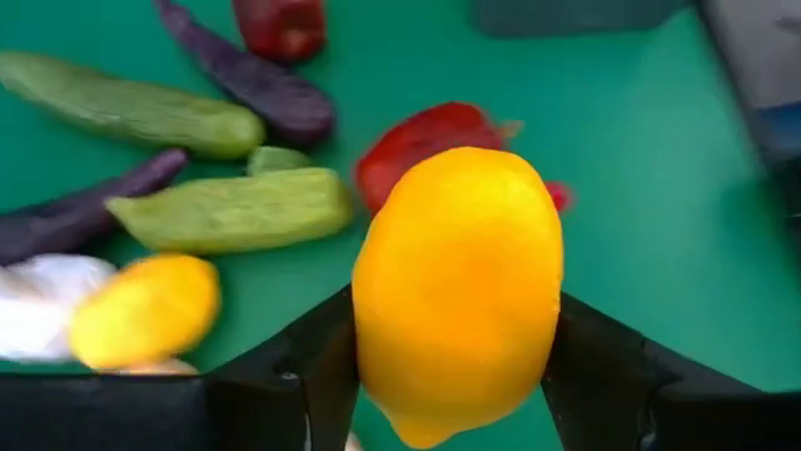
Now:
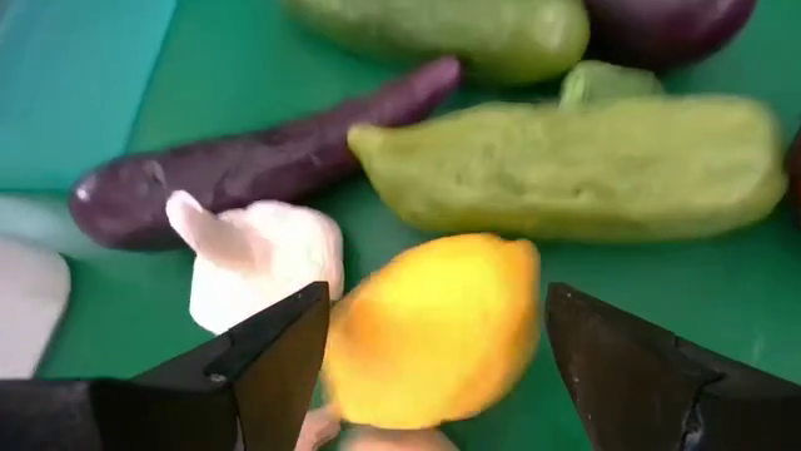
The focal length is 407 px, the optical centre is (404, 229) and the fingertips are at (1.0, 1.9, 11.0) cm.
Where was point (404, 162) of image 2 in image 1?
[149, 218]
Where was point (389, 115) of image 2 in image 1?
[137, 189]
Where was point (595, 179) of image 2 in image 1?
[258, 216]
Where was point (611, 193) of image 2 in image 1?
[267, 222]
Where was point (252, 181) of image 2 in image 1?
[33, 242]
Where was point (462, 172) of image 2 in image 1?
[185, 220]
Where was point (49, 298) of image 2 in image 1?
out of view
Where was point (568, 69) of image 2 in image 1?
[252, 150]
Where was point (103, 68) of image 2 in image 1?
out of view
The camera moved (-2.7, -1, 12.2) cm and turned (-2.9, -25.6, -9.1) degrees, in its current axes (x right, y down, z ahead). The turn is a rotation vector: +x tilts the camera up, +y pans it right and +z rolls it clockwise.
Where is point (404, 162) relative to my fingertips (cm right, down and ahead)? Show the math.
In image 1: (149, 218)
Lens distortion: too large to triangulate
Depth by eye ≈ 12.9 cm
Right of the camera = (x - centre x) * depth / focal length = (404 - 404) * 12.9 / 407 = 0.0 cm
Down from the camera = (y - centre y) * depth / focal length = (162 - 229) * 12.9 / 407 = -2.1 cm
From the fingertips = (right, down, depth) - fingertips = (0.0, -2.1, 12.9) - (1.0, 1.9, 11.0) = (-1.0, -4.0, 1.9) cm
Would closing now pinch that exact spot? no
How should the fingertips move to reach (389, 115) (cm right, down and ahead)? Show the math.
In image 1: (137, 189)
Lens distortion: small
Corrected for the turn = (137, 189) rotated by (2.9, 25.6, 9.1) degrees = (357, 153)
Parallax in y = 153 - 115 = 38 px
Pixels from centre = 153 - 229 = -76 px
Depth = (focal length * move down - pixels from centre * move ahead) / parallax = (407 * (-1) - (-76) * 12.2) / 38 = (-407 - (-927.2)) / 38 = 520.2 / 38 = 13.7 cm
Right of the camera = (x - centre x) * depth / focal length = (389 - 404) * 13.7 / 407 = -0.5 cm
Down from the camera = (y - centre y) * depth / focal length = (115 - 229) * 13.7 / 407 = -3.8 cm
From the fingertips = (right, down, depth) - fingertips = (-0.5, -3.8, 13.7) - (1.0, 1.9, 11.0) = (-1.5, -5.7, 2.7) cm
Would closing now pinch that exact spot? no
